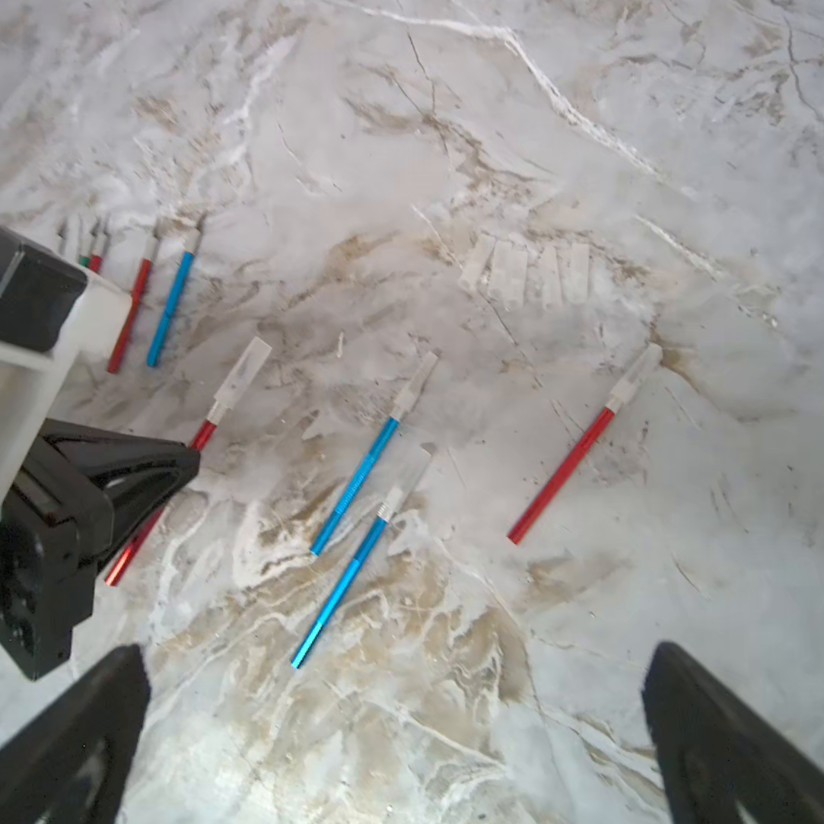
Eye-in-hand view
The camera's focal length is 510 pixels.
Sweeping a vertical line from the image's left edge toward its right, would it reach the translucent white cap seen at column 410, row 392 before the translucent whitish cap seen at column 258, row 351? no
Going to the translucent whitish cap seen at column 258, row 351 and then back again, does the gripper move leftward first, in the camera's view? yes
